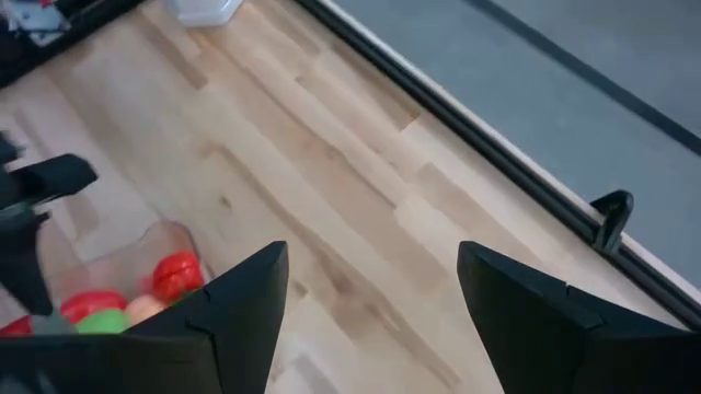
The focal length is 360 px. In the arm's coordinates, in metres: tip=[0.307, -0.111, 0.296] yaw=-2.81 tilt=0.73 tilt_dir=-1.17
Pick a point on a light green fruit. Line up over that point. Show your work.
Light green fruit: pixel (107, 322)
Going straight down, the gripper lands at: (374, 314)
Error right in the image ≈ -0.244 m
Error up in the image ≈ -0.013 m
Image right, in the arm's axes = (cos(yaw), sin(yaw)) = (cos(-2.81), sin(-2.81)) = (-0.946, -0.326)
Image up, in the arm's axes = (-sin(yaw), cos(yaw)) = (0.326, -0.946)
Move = error right × image right + error up × image up = -0.244 × (-0.946, -0.326) + (-0.013) × (0.326, -0.946) = (0.227, 0.092) m
Target = tip + move = (0.307, -0.111) + (0.227, 0.092) = (0.534, -0.019) m
Distance to move = √(0.227² + 0.092²) = 0.245 m
Lined up before moving (within 0.02 m)? 0.245 ≥ 0.02, so no
